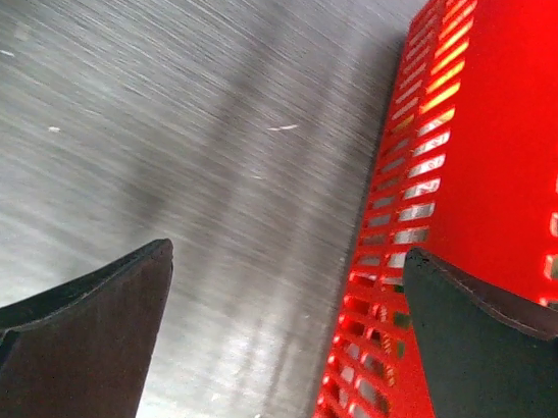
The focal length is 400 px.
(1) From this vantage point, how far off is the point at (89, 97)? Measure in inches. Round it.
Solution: 11
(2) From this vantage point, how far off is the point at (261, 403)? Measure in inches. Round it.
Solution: 11
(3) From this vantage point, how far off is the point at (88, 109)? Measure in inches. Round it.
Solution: 11
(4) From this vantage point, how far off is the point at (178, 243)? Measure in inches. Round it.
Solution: 11
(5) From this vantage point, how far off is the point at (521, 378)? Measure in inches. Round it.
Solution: 3
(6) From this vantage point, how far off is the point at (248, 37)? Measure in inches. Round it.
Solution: 12
